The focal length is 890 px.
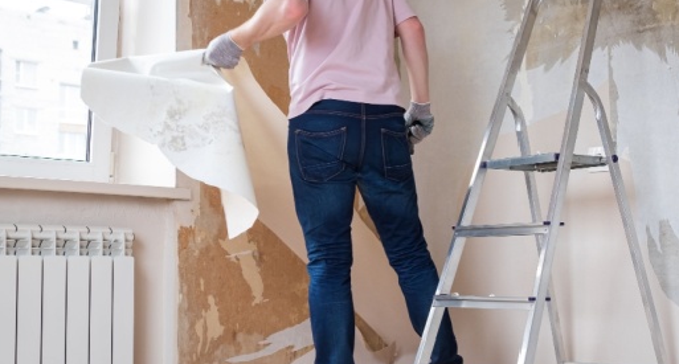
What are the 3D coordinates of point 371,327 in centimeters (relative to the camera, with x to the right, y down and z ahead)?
(12, 54, 332)

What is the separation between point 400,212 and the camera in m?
2.50

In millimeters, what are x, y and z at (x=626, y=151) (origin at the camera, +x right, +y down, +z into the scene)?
(888, -94, 2725)

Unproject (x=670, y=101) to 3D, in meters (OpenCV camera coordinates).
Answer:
(0.99, -0.24, 2.62)

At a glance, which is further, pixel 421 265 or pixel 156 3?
pixel 156 3

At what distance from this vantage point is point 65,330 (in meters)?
2.60

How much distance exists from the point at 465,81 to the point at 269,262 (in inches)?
38.2

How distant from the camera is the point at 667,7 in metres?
2.64

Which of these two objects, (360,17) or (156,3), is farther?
(156,3)

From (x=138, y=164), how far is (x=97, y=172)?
13 centimetres

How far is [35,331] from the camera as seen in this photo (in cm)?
254

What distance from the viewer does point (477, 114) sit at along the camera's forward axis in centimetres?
322

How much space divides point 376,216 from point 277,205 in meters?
0.58

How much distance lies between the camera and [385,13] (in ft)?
8.44

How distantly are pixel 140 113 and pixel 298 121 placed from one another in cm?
41

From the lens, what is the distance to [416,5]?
137 inches

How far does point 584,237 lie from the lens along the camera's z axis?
9.32 feet

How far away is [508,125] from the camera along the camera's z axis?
10.2 feet

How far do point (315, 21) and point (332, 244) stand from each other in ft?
2.02

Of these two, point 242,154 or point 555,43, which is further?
point 555,43

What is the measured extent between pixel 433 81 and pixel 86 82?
1.45 m
